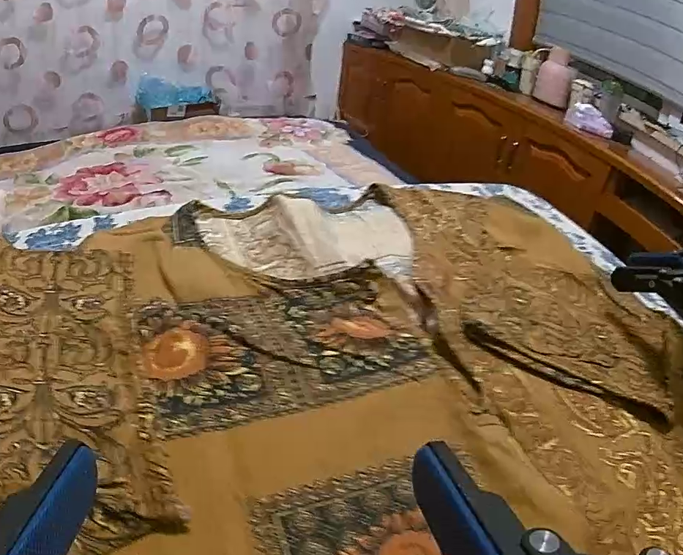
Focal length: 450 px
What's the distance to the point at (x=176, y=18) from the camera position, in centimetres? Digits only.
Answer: 160.1
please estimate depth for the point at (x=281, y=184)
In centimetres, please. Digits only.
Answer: 100.8
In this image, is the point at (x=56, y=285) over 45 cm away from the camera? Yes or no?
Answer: no
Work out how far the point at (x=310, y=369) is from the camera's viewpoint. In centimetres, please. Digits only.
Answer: 21.1
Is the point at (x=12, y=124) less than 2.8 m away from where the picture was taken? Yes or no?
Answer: yes
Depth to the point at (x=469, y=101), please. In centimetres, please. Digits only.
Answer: 153.2
